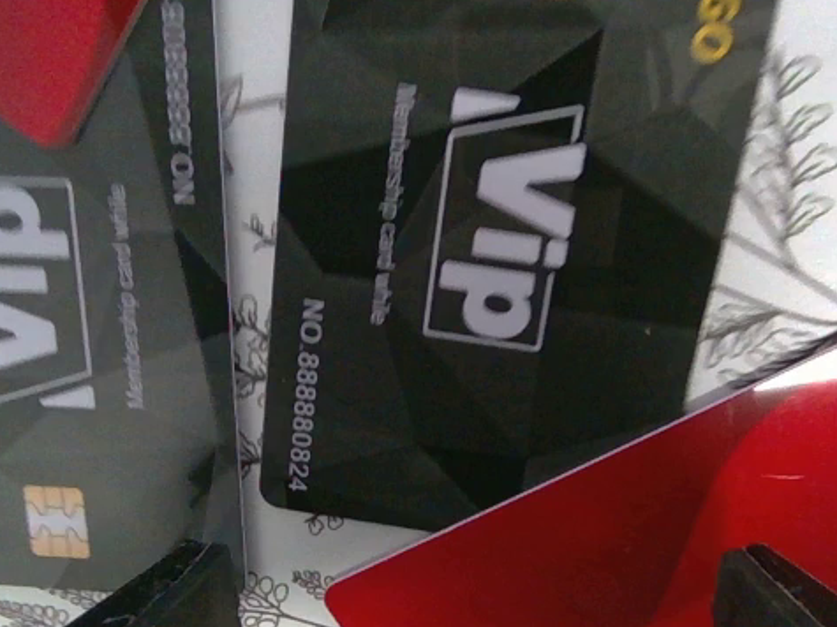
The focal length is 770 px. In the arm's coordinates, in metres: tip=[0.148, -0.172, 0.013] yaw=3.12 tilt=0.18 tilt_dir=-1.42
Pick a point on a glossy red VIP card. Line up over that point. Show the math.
Glossy red VIP card: pixel (529, 619)
Going straight down, the gripper lands at: (479, 546)
Gap right in the picture ~ 0.007 m
Gap up in the picture ~ -0.011 m
Picture right, in the arm's axes = (cos(yaw), sin(yaw)) = (cos(3.12), sin(3.12)) = (-1.000, 0.022)
Picture up, in the arm's axes = (-sin(yaw), cos(yaw)) = (-0.022, -1.000)
Move = gap right * picture right + gap up * picture up = 0.007 * (-1.000, 0.022) + (-0.011) * (-0.022, -1.000) = (-0.007, 0.011) m
Goal = tip + move = (0.148, -0.172) + (-0.007, 0.011) = (0.141, -0.161) m
Distance to move = sqrt((-0.007)**2 + 0.011**2) = 0.013 m
Lined up already (within 0.02 m)? 0.013 < 0.02, so yes
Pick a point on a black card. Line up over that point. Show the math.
Black card: pixel (534, 22)
Going straight down, the gripper lands at: (479, 546)
Gap right in the picture ~ 0.008 m
Gap up in the picture ~ 0.067 m
Picture right, in the arm's axes = (cos(yaw), sin(yaw)) = (cos(3.12), sin(3.12)) = (-1.000, 0.022)
Picture up, in the arm's axes = (-sin(yaw), cos(yaw)) = (-0.022, -1.000)
Move = gap right * picture right + gap up * picture up = 0.008 * (-1.000, 0.022) + 0.067 * (-0.022, -1.000) = (-0.009, -0.067) m
Goal = tip + move = (0.148, -0.172) + (-0.009, -0.067) = (0.139, -0.239) m
Distance to move = sqrt((-0.009)**2 + (-0.067)**2) = 0.068 m
Lined up already (within 0.02 m)? 0.068 >= 0.02, so no
